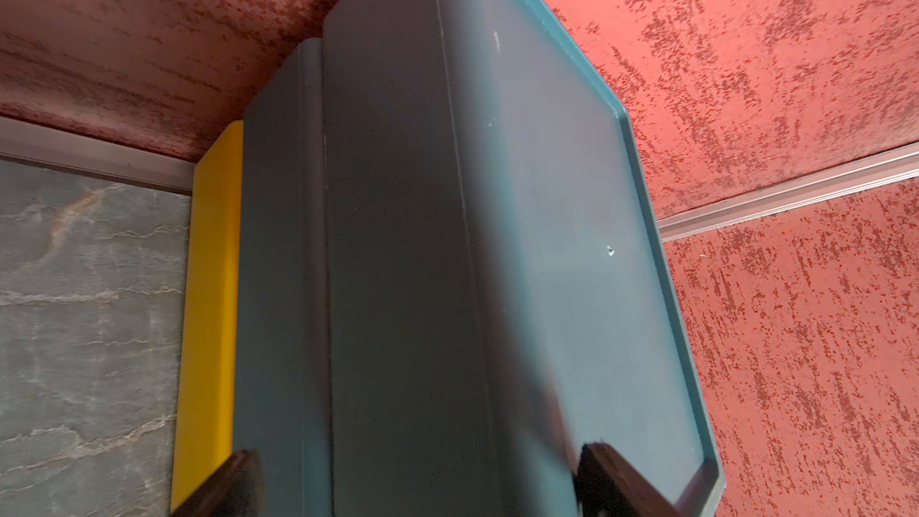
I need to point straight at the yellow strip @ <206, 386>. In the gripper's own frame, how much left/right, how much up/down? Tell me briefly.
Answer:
It's 105 mm to the left and 57 mm down.
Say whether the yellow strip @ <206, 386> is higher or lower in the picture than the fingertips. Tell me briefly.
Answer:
In the picture, the yellow strip @ <206, 386> appears higher than the fingertips.
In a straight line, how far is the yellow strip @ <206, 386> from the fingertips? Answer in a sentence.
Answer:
Right now, the yellow strip @ <206, 386> is 143 mm from the gripper tips.
